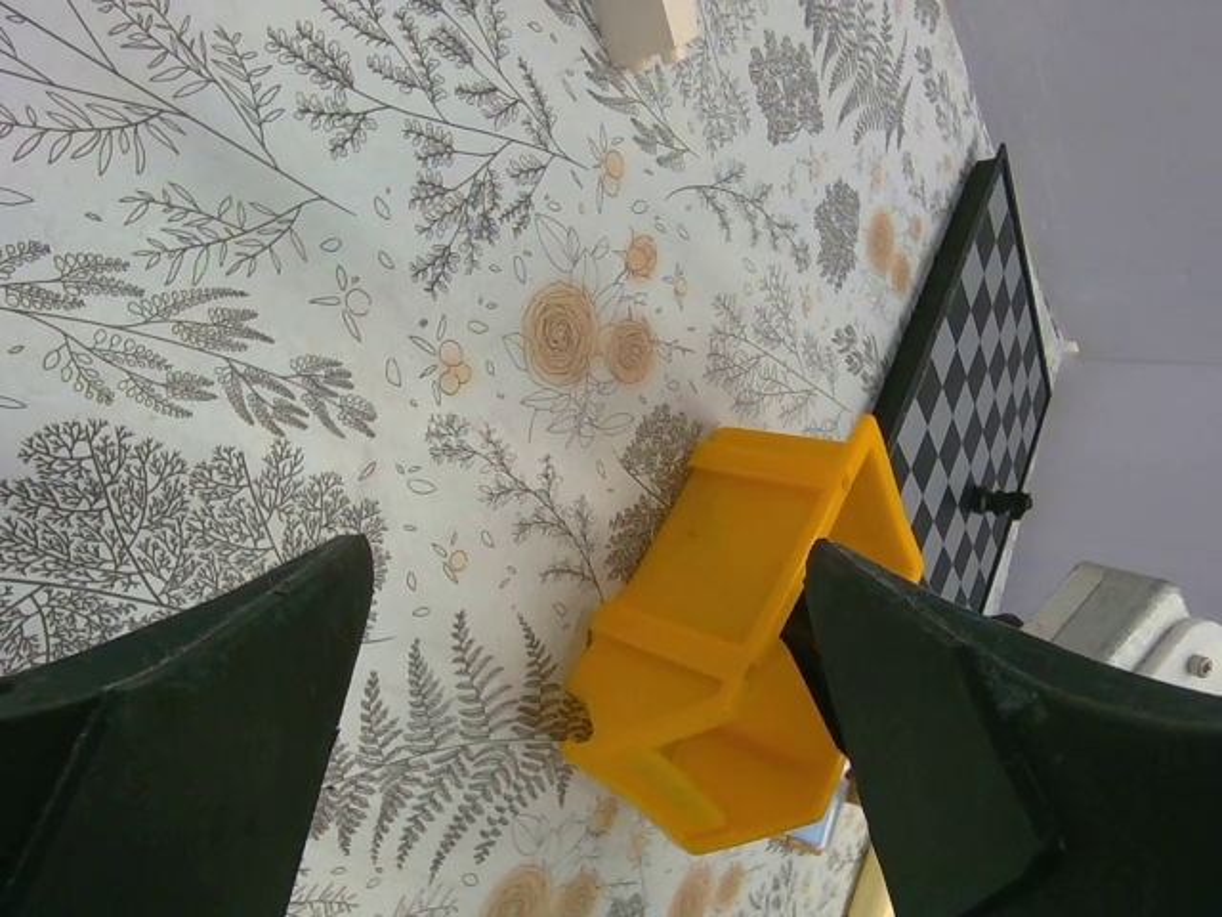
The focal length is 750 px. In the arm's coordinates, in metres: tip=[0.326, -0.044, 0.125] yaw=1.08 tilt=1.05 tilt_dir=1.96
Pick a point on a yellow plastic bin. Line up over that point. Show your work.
Yellow plastic bin: pixel (707, 577)
Spot straight below the gripper: (317, 487)
Gap right in the picture ≈ 0.148 m
Gap up in the picture ≈ -0.051 m
Picture right, in the arm's axes = (cos(yaw), sin(yaw)) = (cos(1.08), sin(1.08)) = (0.471, 0.882)
Picture up, in the arm's axes = (-sin(yaw), cos(yaw)) = (-0.882, 0.471)
Move = gap right × picture right + gap up × picture up = 0.148 × (0.471, 0.882) + (-0.051) × (-0.882, 0.471) = (0.115, 0.107) m
Goal = tip + move = (0.326, -0.044) + (0.115, 0.107) = (0.441, 0.063) m
Distance to move = √(0.115² + 0.107²) = 0.157 m
Already lined up (within 0.02 m)? 0.157 ≥ 0.02, so no
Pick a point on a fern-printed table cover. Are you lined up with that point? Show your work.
Fern-printed table cover: pixel (417, 277)
Spot straight below the gripper: (317, 487)
Gap right in the picture ≈ 0.035 m
Gap up in the picture ≈ 0.063 m
Picture right, in the arm's axes = (cos(yaw), sin(yaw)) = (cos(1.08), sin(1.08)) = (0.471, 0.882)
Picture up, in the arm's axes = (-sin(yaw), cos(yaw)) = (-0.882, 0.471)
Move = gap right × picture right + gap up × picture up = 0.035 × (0.471, 0.882) + 0.063 × (-0.882, 0.471) = (-0.039, 0.061) m
Goal = tip + move = (0.326, -0.044) + (-0.039, 0.061) = (0.287, 0.017) m
Distance to move = √((-0.039)² + 0.061²) = 0.072 m
Lined up (within 0.02 m)? 0.072 ≥ 0.02, so no
